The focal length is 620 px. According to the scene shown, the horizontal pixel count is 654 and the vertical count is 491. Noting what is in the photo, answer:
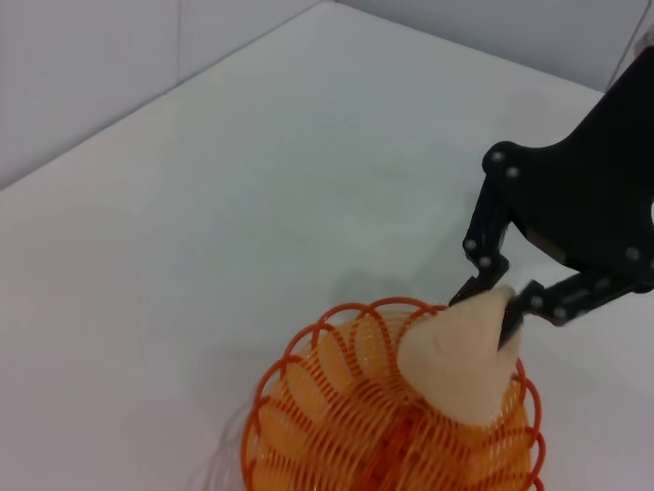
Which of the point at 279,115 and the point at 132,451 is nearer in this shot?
the point at 132,451

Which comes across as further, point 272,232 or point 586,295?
point 272,232

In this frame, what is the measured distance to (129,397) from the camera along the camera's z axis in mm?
339

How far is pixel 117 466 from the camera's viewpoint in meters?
0.309

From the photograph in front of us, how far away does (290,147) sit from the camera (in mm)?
564

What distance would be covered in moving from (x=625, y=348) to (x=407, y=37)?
52.6cm

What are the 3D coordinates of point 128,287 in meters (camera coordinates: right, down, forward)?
(-0.122, 0.025, 0.399)

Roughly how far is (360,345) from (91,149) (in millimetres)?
290

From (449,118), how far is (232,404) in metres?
0.432

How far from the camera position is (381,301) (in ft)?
1.196

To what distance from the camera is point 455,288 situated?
0.455m

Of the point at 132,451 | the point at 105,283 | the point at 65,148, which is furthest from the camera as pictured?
the point at 65,148

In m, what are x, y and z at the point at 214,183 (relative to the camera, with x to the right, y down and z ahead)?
(-0.085, -0.052, 0.502)

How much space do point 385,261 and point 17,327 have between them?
249 millimetres

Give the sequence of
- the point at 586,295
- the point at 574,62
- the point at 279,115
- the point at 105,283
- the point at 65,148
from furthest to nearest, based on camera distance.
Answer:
the point at 574,62 > the point at 279,115 > the point at 65,148 > the point at 105,283 > the point at 586,295

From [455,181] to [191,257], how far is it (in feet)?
0.858

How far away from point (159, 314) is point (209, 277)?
0.151ft

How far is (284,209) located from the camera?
19.37 inches

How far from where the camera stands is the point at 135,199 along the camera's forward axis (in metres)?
0.468

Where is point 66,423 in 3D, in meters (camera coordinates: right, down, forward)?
(-0.129, 0.090, 0.321)

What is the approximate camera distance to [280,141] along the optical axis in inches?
22.36

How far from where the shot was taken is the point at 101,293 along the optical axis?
0.392m

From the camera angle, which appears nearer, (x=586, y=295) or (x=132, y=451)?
(x=586, y=295)
